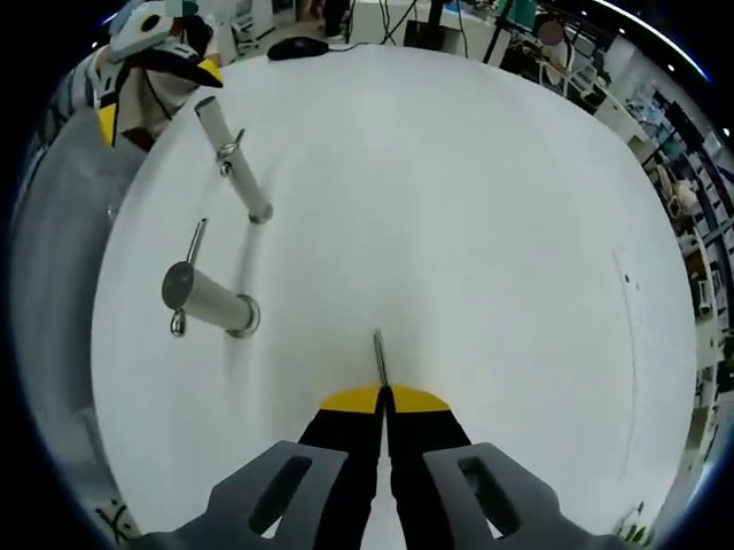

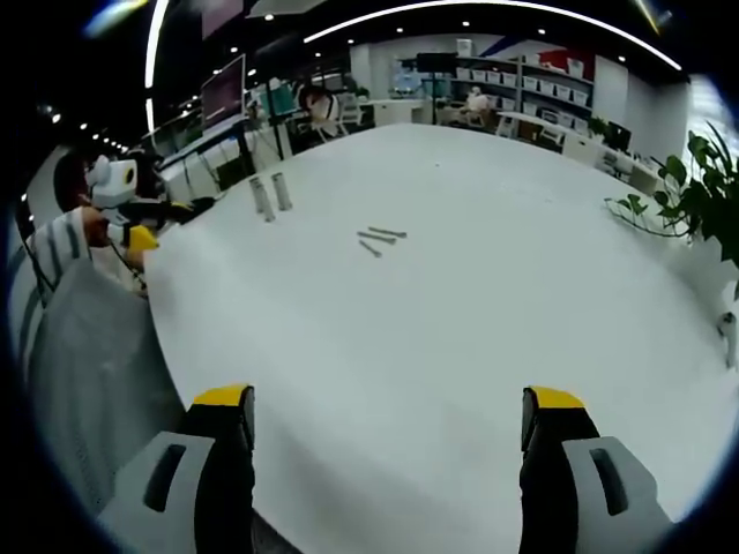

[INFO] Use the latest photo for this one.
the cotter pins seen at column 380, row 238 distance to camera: 0.298m.
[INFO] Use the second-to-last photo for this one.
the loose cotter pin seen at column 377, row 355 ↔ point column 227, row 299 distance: 0.084m.
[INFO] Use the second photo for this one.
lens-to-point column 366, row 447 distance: 0.135m.
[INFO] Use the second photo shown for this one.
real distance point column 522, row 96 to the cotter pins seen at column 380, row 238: 5.085m.
